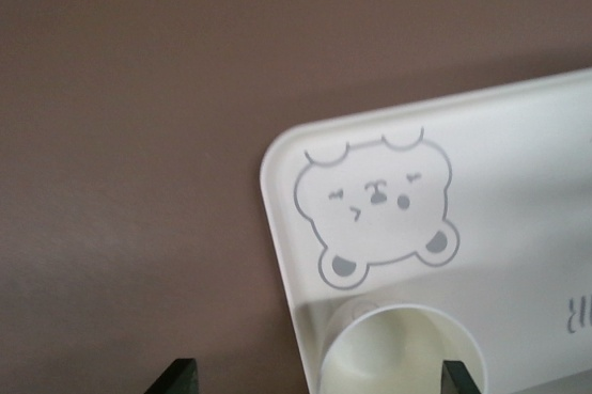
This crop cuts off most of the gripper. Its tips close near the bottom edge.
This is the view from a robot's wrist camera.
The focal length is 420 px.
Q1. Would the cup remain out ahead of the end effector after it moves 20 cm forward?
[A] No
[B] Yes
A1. [A] No

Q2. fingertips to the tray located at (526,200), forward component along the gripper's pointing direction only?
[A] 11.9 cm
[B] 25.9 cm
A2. [A] 11.9 cm

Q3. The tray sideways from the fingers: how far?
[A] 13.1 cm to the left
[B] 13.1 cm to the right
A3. [B] 13.1 cm to the right

